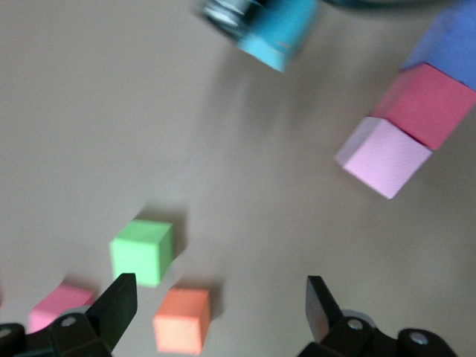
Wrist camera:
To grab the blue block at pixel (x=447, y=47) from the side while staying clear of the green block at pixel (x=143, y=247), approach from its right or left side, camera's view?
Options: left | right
right
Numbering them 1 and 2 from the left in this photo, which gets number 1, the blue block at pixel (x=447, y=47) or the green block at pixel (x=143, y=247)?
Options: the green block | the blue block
the green block
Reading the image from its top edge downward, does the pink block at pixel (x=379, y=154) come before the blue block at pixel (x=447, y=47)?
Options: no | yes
no
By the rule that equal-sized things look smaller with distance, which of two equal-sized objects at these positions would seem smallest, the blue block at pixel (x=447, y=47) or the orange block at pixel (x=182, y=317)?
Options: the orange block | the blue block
the orange block
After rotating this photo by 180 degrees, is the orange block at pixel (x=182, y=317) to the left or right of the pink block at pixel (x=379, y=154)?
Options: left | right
right
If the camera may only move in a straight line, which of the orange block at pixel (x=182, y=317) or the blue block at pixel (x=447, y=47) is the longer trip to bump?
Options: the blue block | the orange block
the orange block
